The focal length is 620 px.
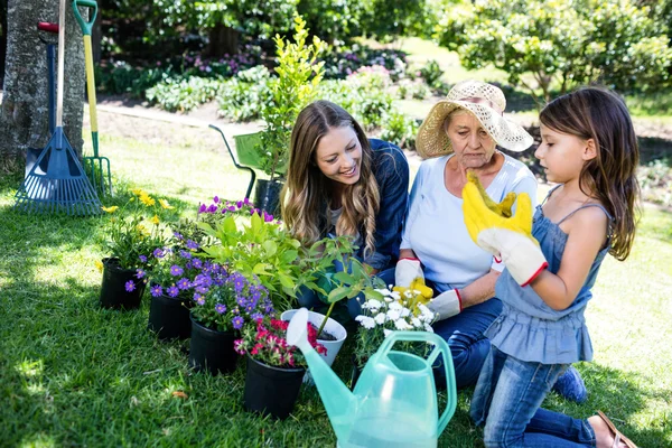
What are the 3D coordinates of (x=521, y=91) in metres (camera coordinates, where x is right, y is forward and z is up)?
(3.87, 12.91, 2.77)

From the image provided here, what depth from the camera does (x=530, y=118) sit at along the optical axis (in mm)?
10734

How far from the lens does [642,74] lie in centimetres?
898

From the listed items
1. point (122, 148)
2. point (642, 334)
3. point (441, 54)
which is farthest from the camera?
point (441, 54)

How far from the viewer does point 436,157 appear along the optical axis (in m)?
2.85

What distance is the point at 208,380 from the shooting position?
87.1 inches

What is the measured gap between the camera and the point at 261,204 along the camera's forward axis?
176 inches

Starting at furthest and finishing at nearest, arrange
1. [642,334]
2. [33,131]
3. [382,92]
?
[382,92], [33,131], [642,334]

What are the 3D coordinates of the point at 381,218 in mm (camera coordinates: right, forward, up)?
(202, 2750, 22)

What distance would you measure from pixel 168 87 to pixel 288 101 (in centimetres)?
539

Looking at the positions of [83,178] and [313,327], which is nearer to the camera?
[313,327]

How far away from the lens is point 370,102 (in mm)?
8195

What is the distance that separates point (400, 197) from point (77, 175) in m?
2.23

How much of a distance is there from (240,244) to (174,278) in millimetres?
303

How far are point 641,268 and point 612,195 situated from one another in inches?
142

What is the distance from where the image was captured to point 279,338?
6.63 ft

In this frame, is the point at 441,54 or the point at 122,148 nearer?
the point at 122,148

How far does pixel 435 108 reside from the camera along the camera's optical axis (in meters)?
2.58

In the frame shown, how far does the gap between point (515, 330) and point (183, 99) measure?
25.8 ft

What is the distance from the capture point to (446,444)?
2.14m

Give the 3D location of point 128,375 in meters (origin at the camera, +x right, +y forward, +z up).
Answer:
(-0.73, 2.16, -0.53)

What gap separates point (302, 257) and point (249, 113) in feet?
20.3

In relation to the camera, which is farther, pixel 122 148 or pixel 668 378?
pixel 122 148
